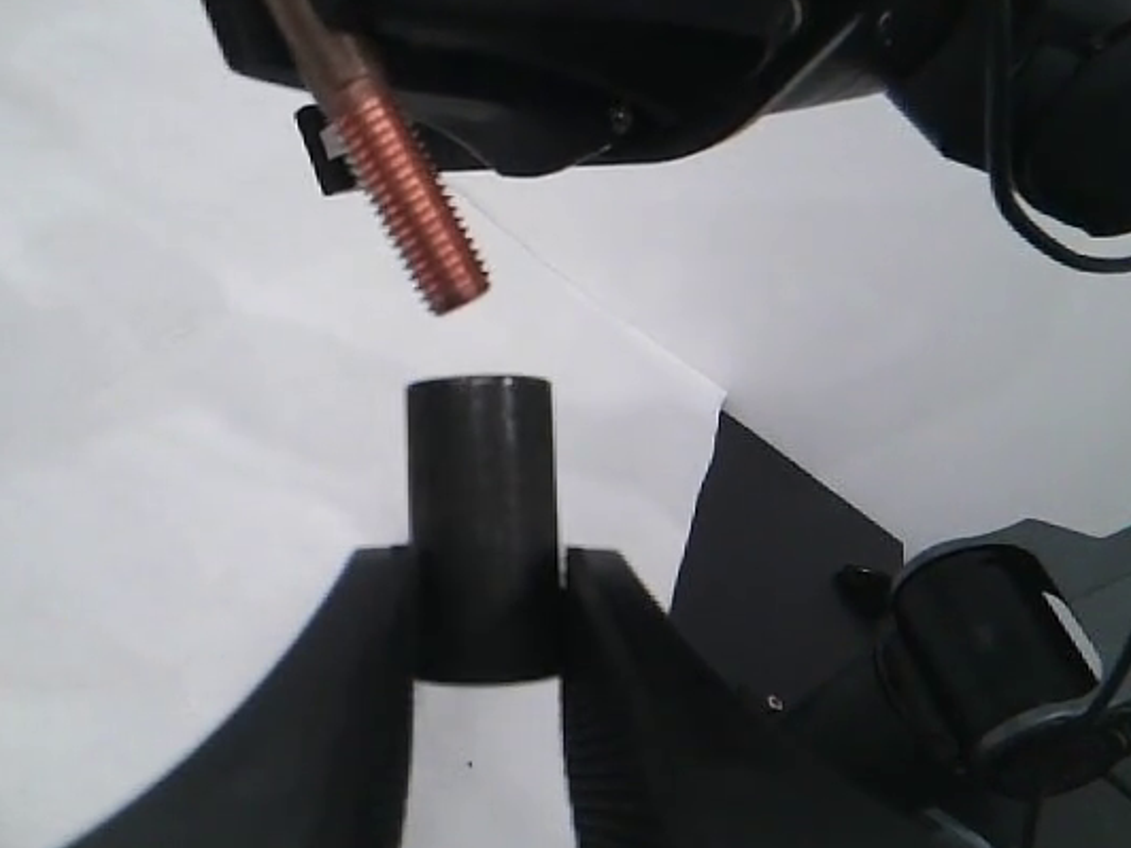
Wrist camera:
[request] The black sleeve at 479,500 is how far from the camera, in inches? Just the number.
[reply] 5
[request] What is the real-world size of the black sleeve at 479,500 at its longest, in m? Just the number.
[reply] 0.03
